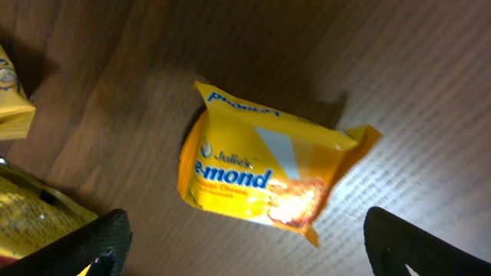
To line the gripper up with the yellow Le-mond packet seen at x=265, y=162, it should move 0.9cm right and 2.1cm up.
Relative to the camera, the yellow Le-mond packet seen at x=265, y=162 sits at a depth of 9.8cm.
